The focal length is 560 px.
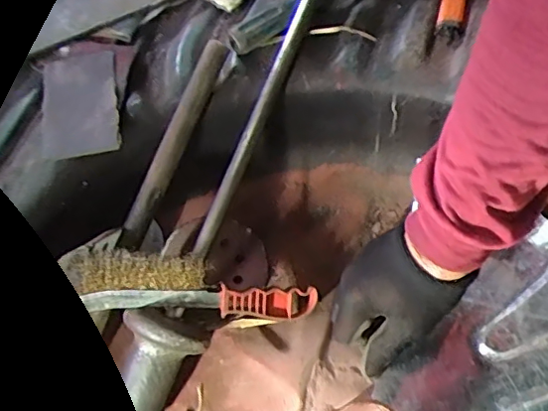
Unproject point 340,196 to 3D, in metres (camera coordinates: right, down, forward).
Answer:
(0.074, -0.011, 0.625)

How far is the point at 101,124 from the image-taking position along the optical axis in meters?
0.532

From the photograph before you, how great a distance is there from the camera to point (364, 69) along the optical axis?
54.0cm

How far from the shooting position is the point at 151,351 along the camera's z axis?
48.7 cm

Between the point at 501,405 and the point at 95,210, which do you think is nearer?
the point at 501,405

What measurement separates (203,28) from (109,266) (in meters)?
0.273

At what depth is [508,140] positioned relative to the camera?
0.363 metres

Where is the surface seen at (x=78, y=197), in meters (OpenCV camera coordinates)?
(-0.187, -0.008, 0.535)

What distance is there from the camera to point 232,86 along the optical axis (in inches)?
21.43

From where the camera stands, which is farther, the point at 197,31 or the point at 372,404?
the point at 197,31

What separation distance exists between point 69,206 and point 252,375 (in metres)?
0.237

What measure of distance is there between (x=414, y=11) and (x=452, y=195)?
241mm

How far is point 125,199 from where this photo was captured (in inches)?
21.77

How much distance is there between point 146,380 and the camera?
490mm

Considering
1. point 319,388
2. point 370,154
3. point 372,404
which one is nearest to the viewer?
point 372,404

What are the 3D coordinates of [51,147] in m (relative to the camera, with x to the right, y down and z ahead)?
(-0.206, -0.054, 0.517)

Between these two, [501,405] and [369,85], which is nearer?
[501,405]

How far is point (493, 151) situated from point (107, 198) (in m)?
0.355

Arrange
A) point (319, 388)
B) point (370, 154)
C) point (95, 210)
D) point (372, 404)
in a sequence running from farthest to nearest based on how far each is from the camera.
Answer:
1. point (370, 154)
2. point (95, 210)
3. point (319, 388)
4. point (372, 404)

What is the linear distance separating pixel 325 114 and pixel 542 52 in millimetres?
274

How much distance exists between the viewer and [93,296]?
0.479m

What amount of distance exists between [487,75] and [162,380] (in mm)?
365

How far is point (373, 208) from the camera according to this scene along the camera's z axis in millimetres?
620
